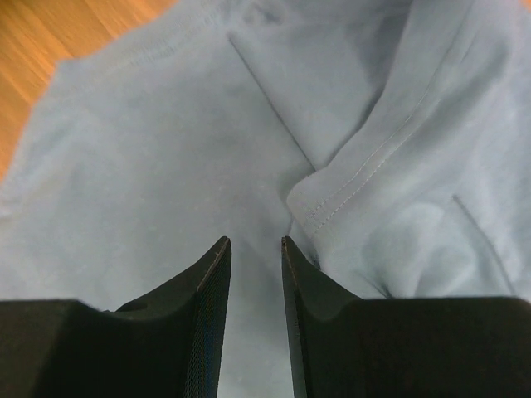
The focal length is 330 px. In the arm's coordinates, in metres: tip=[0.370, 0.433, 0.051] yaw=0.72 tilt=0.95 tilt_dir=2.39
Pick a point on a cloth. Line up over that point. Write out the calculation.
Cloth: pixel (358, 128)
Where the gripper would land: (264, 240)
Gap right in the picture ≈ 0.053 m
Gap up in the picture ≈ 0.060 m
Picture right, in the arm's axes = (cos(yaw), sin(yaw)) = (cos(0.72), sin(0.72)) = (0.752, 0.659)
Picture up, in the arm's axes = (-sin(yaw), cos(yaw)) = (-0.659, 0.752)
Move = gap right × picture right + gap up × picture up = 0.053 × (0.752, 0.659) + 0.060 × (-0.659, 0.752) = (0.000, 0.080) m
Goal = tip + move = (0.370, 0.433) + (0.000, 0.080) = (0.370, 0.513) m
Length of the move = √(0.000² + 0.080²) = 0.080 m
Lined up to begin with (within 0.02 m)? 0.080 ≥ 0.02, so no
